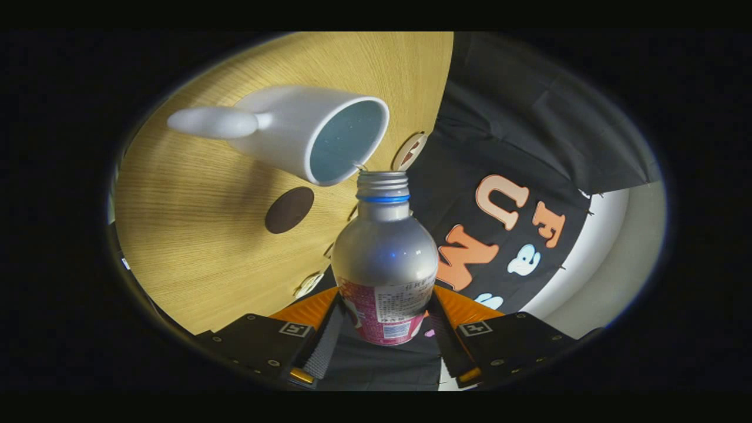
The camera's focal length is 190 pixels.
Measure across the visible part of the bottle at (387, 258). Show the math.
Actual size ≈ 6.3 cm
Endpoints: (331, 257), (437, 259)
Apparent size = √((437 − 331)² + (259 − 257)²) = 106 px
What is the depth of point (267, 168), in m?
0.198
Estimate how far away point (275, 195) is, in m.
0.243
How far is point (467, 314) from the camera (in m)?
0.090
